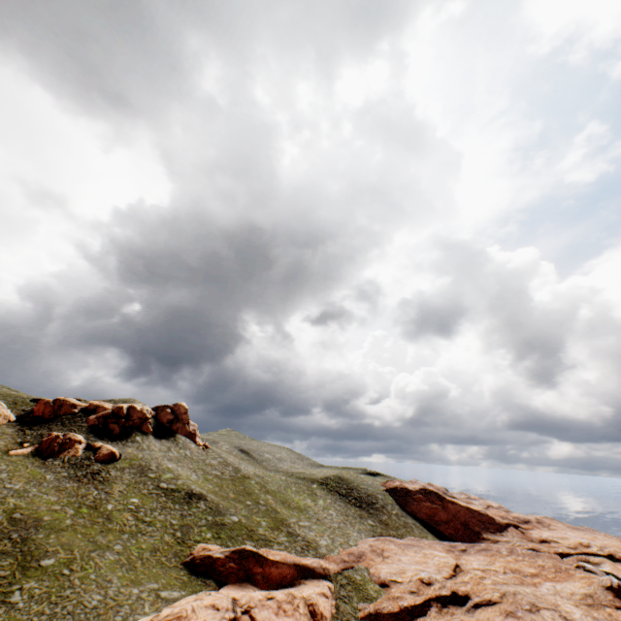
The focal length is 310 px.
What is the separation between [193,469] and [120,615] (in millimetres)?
33157

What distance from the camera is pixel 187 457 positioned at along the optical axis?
63031 millimetres

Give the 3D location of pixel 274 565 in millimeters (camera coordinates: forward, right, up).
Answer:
(36938, -4329, -30300)

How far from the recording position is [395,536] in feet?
184

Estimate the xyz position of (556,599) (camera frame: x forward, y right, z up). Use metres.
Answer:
(39.03, 30.92, -36.29)

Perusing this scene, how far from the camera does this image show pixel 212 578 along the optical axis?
35.1 meters

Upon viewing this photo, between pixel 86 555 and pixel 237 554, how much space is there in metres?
15.7

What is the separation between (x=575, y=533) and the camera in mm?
68250

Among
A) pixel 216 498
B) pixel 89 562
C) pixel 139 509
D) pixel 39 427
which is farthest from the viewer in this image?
pixel 39 427

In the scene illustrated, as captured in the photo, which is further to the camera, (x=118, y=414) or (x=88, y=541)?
(x=118, y=414)

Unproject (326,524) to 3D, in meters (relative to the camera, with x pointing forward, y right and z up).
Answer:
(53.88, 2.78, -37.12)

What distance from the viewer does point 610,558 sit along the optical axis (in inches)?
2154

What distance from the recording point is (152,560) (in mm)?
34969

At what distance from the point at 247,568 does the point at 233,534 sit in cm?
781

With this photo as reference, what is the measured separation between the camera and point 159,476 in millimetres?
51562

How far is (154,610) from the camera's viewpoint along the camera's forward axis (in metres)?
28.6

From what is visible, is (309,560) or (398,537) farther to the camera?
(398,537)

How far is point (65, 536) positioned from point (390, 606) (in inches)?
1449

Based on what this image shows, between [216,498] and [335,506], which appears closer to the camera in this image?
[216,498]

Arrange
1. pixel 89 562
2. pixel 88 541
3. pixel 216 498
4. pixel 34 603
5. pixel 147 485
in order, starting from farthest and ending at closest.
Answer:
pixel 216 498 → pixel 147 485 → pixel 88 541 → pixel 89 562 → pixel 34 603

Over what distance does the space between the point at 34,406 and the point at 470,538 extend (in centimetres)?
9248

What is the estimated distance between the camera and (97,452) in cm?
5088

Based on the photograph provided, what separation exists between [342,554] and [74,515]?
35625 millimetres
